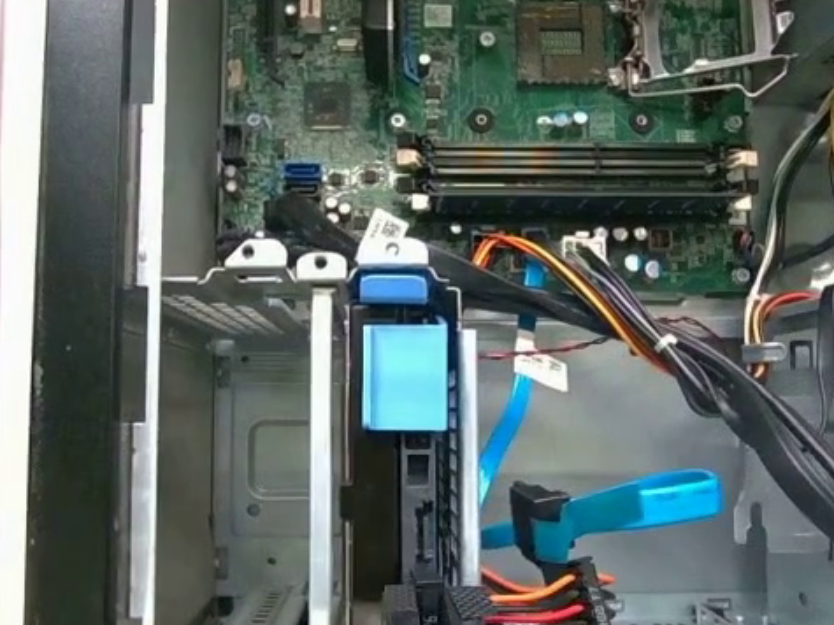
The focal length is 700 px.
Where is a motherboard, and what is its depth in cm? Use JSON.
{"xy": [429, 71], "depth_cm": 32.2}
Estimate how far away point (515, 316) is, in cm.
27.4
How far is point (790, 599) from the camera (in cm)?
29.4
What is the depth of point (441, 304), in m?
0.183
